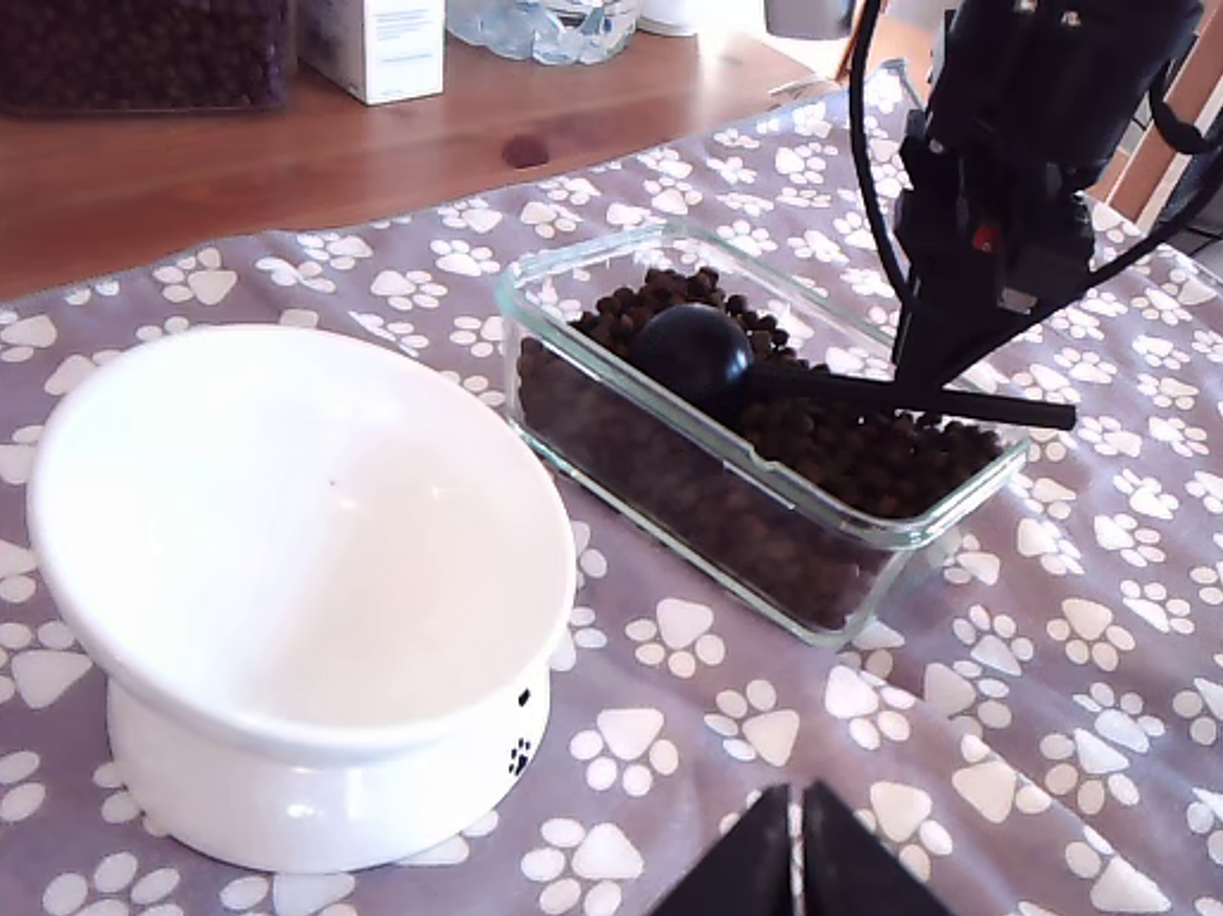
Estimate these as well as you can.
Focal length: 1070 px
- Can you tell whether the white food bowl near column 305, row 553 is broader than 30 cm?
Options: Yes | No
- No
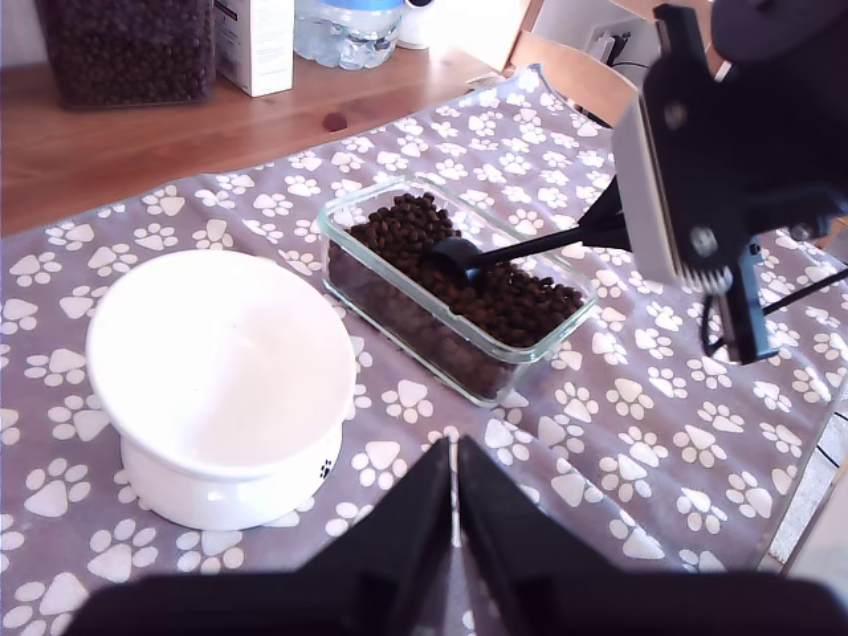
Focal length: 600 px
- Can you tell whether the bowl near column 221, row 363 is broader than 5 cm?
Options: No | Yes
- Yes
